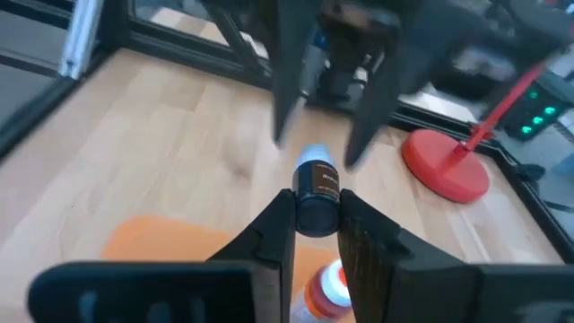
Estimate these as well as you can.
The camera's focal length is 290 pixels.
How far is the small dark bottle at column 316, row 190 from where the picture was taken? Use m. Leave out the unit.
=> 0.101
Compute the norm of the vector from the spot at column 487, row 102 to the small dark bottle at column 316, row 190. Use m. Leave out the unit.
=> 0.134
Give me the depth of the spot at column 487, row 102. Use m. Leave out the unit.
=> 0.169
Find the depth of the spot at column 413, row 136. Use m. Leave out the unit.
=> 0.491
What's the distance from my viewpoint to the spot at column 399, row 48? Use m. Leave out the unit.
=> 0.128
